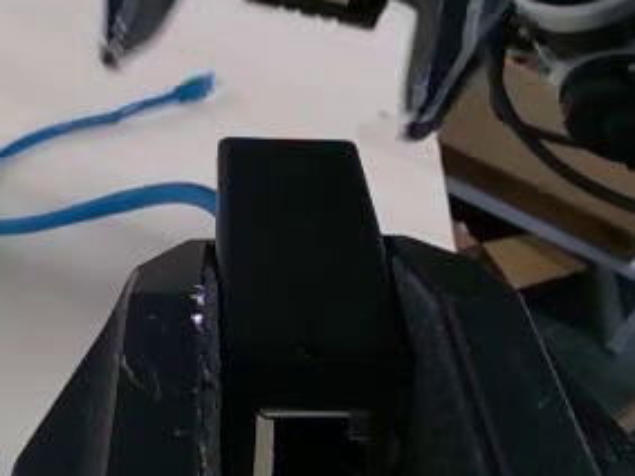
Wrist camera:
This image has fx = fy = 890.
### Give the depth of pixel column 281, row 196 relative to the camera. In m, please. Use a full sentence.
The distance between the lens and pixel column 281, row 196 is 0.097 m.

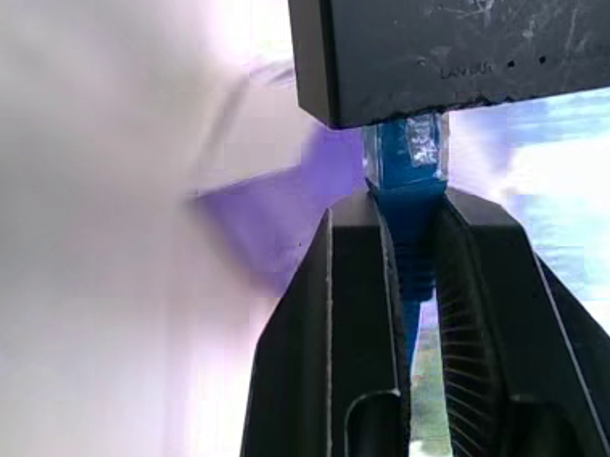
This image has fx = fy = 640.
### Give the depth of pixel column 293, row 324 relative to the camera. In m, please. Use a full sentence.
The distance between the lens and pixel column 293, row 324 is 0.071 m.

